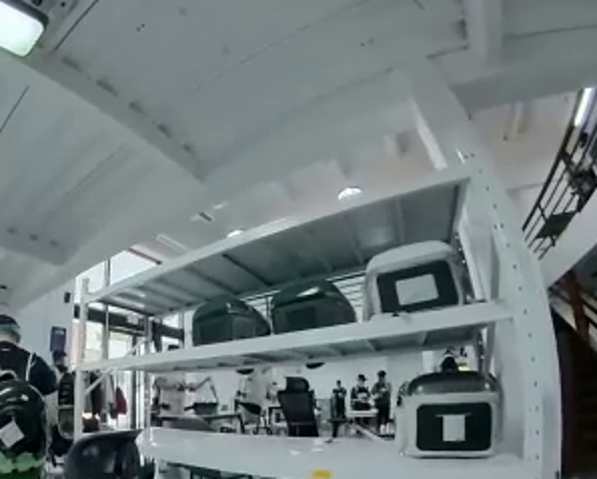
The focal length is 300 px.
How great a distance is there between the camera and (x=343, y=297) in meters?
1.26

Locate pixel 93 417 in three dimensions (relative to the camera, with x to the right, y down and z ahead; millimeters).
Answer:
(-3183, 2832, 3494)

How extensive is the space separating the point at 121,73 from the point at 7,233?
2.13 meters

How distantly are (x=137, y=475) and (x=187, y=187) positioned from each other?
197.3 cm

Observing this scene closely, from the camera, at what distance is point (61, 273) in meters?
2.69

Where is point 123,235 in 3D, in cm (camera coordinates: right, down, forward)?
(-147.8, -10.7, 237.4)

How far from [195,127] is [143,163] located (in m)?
0.50

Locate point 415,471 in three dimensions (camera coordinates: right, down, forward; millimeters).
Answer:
(375, 579, 710)

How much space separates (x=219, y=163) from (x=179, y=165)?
0.32 m

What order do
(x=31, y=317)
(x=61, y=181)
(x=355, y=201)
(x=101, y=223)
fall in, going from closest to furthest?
(x=355, y=201)
(x=61, y=181)
(x=101, y=223)
(x=31, y=317)

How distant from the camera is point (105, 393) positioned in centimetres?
388.0

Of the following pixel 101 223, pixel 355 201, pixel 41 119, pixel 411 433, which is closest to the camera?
pixel 411 433

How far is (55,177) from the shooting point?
1.88 metres

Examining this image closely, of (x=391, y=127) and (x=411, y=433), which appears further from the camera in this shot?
(x=391, y=127)

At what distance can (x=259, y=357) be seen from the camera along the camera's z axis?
1.39m

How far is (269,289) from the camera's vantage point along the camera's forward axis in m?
1.76

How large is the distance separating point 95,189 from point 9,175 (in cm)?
70.9

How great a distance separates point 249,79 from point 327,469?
189.8 centimetres

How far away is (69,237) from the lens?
8.387ft

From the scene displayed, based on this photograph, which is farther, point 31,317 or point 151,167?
point 31,317

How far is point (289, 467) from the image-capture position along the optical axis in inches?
31.22

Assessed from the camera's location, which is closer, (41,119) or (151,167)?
(41,119)

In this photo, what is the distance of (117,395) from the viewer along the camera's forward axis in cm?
417.6
